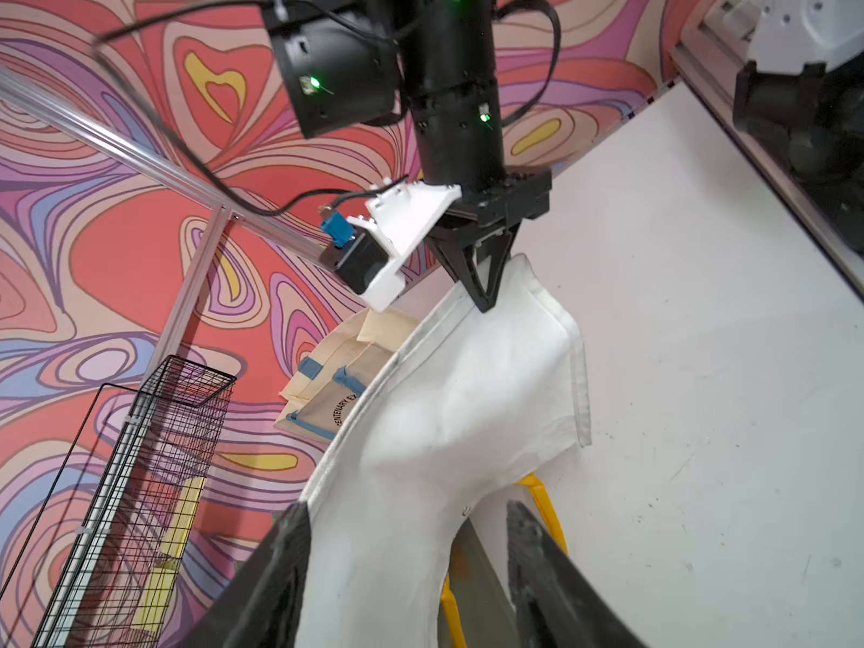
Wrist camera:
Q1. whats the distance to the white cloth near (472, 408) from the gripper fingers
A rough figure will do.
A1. 0.21 meters

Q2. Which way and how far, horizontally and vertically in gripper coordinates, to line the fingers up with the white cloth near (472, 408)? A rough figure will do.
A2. 0.06 meters right and 0.10 meters down

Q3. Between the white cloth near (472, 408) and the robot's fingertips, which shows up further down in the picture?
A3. the robot's fingertips

